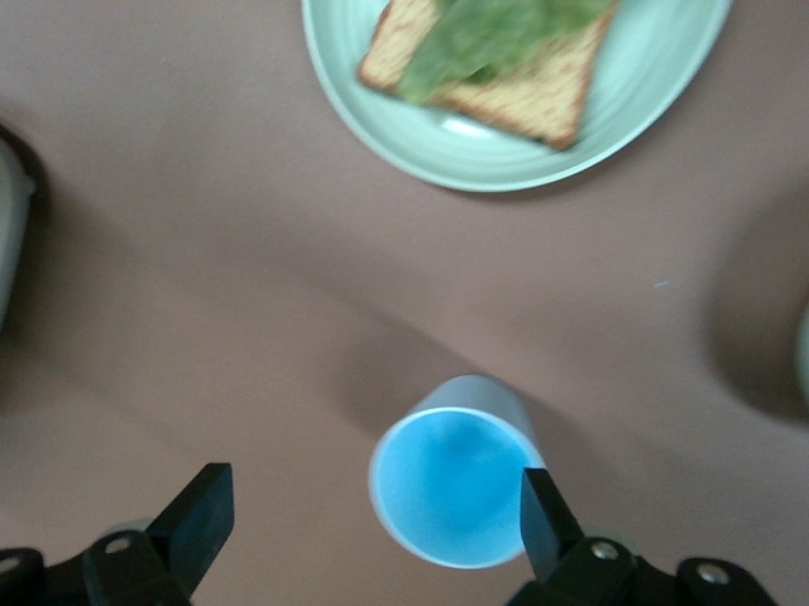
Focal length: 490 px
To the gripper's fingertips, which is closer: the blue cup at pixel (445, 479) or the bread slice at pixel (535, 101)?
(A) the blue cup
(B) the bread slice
(A) the blue cup
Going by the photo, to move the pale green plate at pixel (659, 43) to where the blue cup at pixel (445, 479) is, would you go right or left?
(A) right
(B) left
(B) left
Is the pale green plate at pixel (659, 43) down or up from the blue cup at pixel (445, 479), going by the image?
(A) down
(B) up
(B) up
